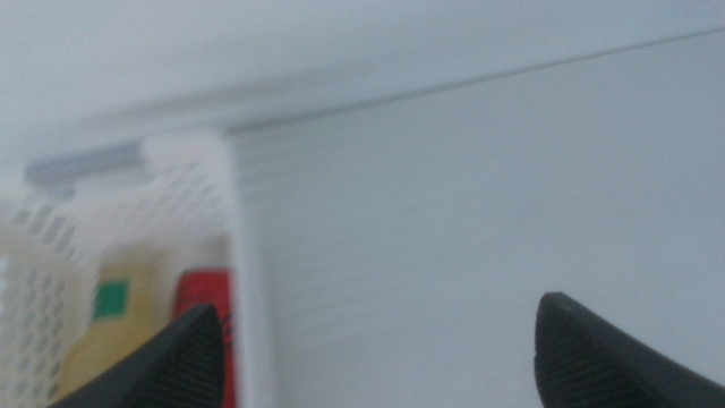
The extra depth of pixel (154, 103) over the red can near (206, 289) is 0.065 meters.
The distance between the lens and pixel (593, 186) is 0.456 meters.
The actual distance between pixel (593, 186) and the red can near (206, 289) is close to 0.337 meters.
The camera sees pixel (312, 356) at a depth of 0.411 meters.
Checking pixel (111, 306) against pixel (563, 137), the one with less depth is pixel (111, 306).
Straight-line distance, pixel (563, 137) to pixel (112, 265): 0.414 meters.
